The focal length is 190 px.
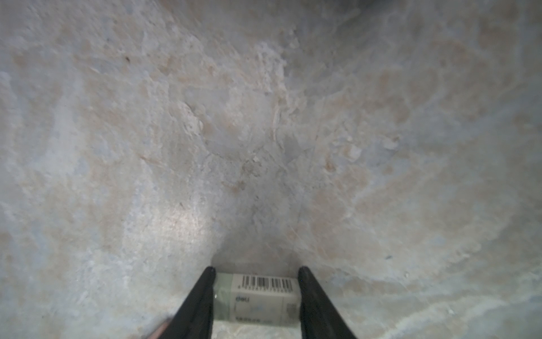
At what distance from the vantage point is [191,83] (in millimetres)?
82

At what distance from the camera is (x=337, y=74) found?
0.265ft

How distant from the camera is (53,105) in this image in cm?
8.4

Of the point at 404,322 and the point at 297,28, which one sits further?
the point at 404,322

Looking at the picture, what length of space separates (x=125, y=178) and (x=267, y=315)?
88mm

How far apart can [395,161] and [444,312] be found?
3.30 inches

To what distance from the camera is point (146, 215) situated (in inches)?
3.63

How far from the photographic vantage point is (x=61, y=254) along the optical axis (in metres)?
0.096

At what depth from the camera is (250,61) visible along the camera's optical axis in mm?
80

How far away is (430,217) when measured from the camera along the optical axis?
0.092 metres

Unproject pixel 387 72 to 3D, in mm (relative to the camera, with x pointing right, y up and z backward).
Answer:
(55, 38, -80)

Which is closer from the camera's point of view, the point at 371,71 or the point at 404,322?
the point at 371,71

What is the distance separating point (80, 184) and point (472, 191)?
18.4 cm

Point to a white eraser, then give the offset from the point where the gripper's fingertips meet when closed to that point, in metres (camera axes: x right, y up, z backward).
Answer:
(258, 299), offset (-0.001, -0.004, 0.010)

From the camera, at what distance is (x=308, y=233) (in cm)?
9.3

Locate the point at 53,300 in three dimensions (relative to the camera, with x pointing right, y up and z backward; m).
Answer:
(-0.109, -0.065, -0.101)

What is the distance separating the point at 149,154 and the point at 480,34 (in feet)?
0.484
